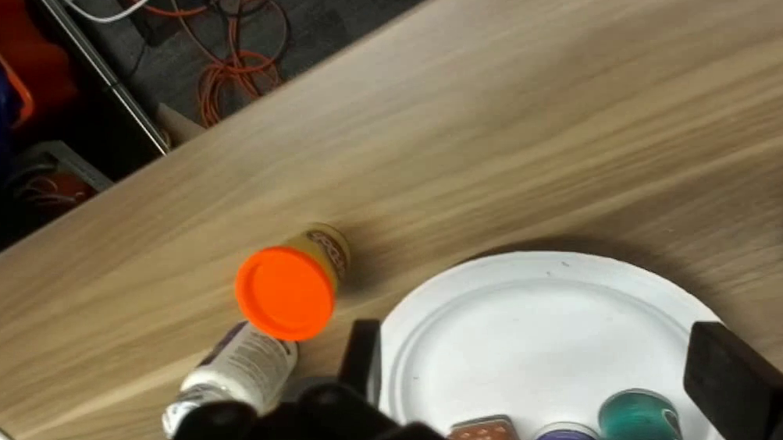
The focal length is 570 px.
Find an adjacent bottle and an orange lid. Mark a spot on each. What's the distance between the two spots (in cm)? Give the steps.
Adjacent bottle: at (243, 372), depth ≈ 31.5 cm
Orange lid: at (285, 294), depth ≈ 28.9 cm
Gap across the image ≈ 5.3 cm
Depth gap = 31.5 − 28.9 = 2.6 cm
Distance = √(gap across the image² + depth gap²) = √(5.3² + 2.6²) = 5.9 cm
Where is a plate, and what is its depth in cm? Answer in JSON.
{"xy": [535, 331], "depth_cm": 32.7}
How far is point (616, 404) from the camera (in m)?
0.327
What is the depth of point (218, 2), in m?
1.351
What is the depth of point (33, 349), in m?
0.419
